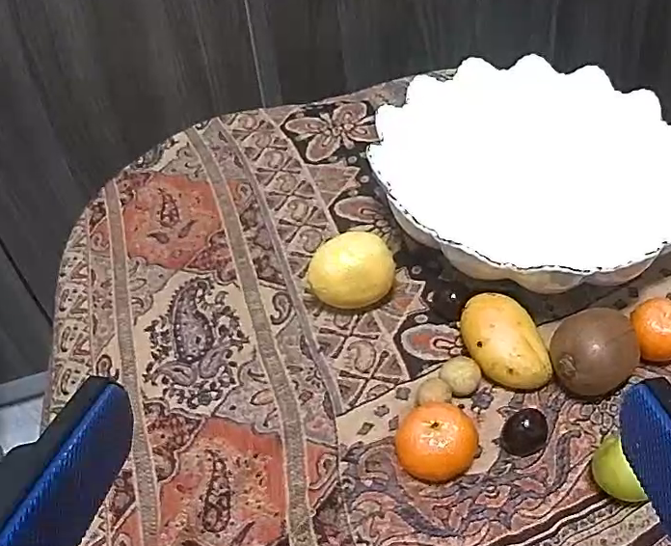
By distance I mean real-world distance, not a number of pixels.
Input: Judging from the image, how far is the spot at pixel (200, 478) from the spot at pixel (307, 539)?
Output: 7.8 centimetres
Input: Judging from the image, how far is the white scalloped bowl @ (538, 176) from the patterned tablecloth @ (229, 523)?
Output: 39.2 centimetres
Input: Judging from the image, how far is the spot at pixel (6, 108) from the spot at pixel (394, 2)?
Output: 49.5 centimetres
